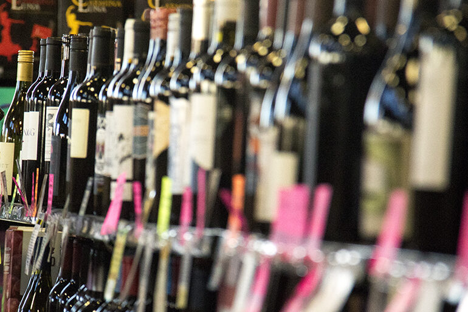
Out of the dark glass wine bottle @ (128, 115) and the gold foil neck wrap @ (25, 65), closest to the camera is the dark glass wine bottle.
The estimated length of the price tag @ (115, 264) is 0.1 meters.
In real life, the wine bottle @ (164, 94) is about 0.3 meters long.
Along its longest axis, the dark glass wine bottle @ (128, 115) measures 0.3 meters.
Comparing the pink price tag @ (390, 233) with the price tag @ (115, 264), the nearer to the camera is the pink price tag.
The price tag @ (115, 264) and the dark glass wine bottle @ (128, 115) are 0.2 meters apart.
